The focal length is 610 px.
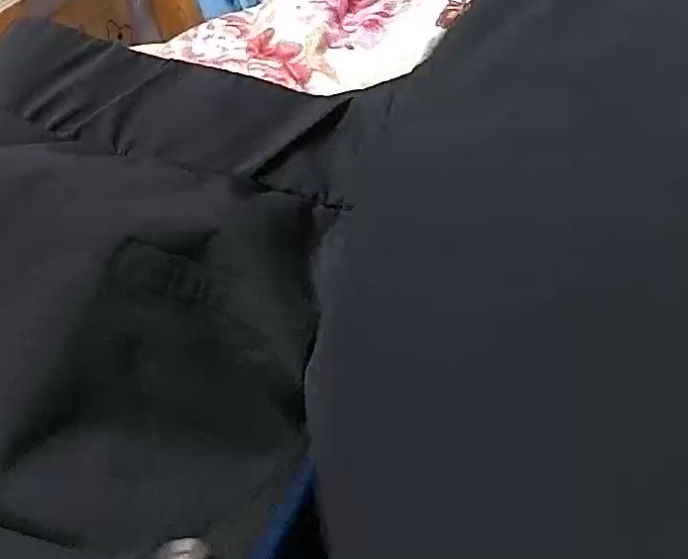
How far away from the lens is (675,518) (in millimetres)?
62

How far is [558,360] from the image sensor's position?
0.08 meters

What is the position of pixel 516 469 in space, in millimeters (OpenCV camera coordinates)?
(21, 25, 74)

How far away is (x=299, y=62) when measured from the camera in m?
0.45

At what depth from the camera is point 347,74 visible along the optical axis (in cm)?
41.1

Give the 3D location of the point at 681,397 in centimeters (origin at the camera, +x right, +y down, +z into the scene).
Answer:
(4.5, 1.7, 7.3)

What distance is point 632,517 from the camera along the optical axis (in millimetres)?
64

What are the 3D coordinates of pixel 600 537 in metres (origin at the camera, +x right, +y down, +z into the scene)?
(0.029, 0.032, 0.064)

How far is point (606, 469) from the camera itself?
69 millimetres

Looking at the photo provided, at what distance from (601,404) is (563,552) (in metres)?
0.02

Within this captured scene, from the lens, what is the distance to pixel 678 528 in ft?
0.20

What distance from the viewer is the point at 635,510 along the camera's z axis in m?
0.07

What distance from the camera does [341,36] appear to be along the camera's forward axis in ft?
1.48
